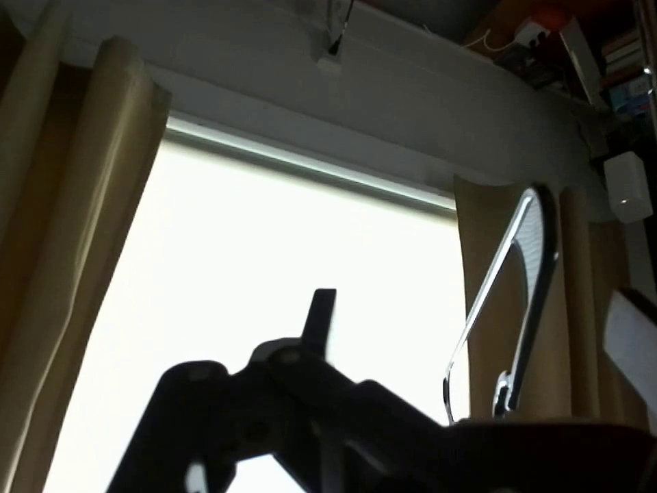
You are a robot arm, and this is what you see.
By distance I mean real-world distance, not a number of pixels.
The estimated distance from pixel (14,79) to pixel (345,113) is 86cm.
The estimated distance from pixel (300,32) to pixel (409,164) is 55cm.
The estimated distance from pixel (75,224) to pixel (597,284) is 145cm.
